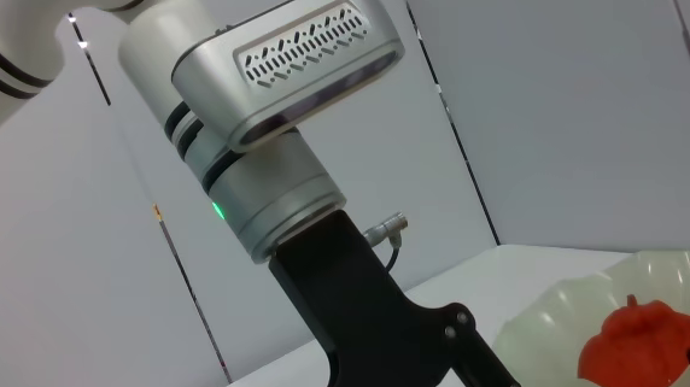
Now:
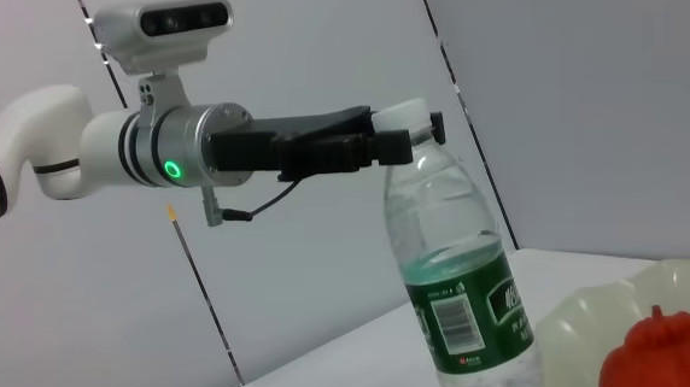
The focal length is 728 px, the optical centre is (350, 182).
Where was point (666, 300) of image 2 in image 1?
[641, 290]
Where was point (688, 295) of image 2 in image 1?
[662, 285]
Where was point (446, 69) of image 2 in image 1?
[427, 68]
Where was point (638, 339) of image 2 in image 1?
[615, 327]
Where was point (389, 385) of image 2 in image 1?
hidden
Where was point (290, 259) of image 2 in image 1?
hidden
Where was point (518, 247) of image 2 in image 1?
[499, 243]
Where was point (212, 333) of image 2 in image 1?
[200, 331]
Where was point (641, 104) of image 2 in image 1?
[616, 101]
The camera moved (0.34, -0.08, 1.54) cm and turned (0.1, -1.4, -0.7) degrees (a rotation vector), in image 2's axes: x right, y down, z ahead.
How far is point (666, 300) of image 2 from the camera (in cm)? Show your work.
In image 1: (641, 290)
Lens distortion: small
With the camera's turn undone = (641, 290) rotated by (-0.1, 1.4, 0.7) degrees = (661, 296)
Shift in x = 661 - 666 = -5 px, too small to triangulate
Depth by eye: about 56.3 cm
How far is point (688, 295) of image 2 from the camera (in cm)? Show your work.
In image 1: (662, 285)
Lens distortion: small
With the camera's turn undone = (662, 285) rotated by (-0.1, 1.4, 0.7) degrees = (682, 291)
Shift in x = 682 - 688 = -6 px, too small to triangulate
Depth by eye: about 55.7 cm
